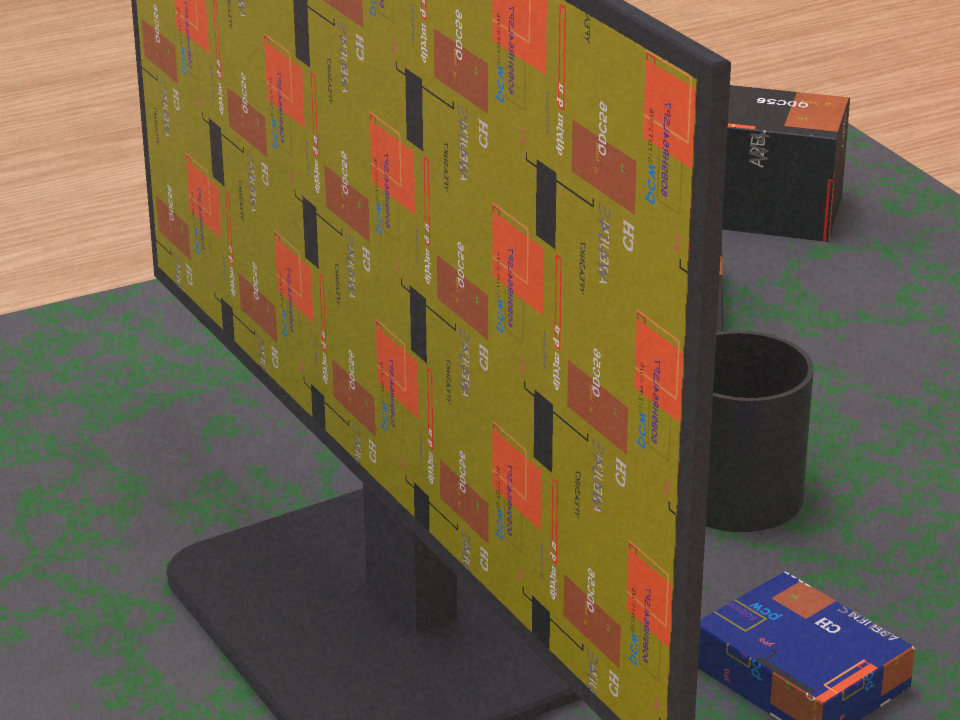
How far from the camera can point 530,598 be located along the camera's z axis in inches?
42.56

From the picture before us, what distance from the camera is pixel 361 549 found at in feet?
4.265

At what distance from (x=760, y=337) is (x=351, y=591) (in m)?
0.281

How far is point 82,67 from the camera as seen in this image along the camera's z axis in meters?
3.511

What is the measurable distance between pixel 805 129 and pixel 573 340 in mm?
672

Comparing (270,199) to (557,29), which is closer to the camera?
(557,29)

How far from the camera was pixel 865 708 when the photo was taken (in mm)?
1185

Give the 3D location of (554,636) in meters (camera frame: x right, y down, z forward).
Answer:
(0.034, 0.126, 1.070)

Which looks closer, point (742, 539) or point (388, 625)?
point (388, 625)

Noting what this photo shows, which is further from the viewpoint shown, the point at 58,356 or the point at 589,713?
the point at 58,356

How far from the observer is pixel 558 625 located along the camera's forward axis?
3.488ft

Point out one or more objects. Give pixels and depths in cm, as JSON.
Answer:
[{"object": "mug", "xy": [758, 431], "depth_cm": 129.7}, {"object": "box", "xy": [803, 653], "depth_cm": 118.9}]

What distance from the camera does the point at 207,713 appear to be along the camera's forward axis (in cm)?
119.3

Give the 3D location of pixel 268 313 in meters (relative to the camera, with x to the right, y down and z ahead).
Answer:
(-0.114, -0.025, 1.268)

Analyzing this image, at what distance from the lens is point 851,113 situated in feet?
11.023

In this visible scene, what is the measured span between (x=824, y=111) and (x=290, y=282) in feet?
1.786

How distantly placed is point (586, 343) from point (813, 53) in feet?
8.719

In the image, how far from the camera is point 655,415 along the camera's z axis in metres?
0.938
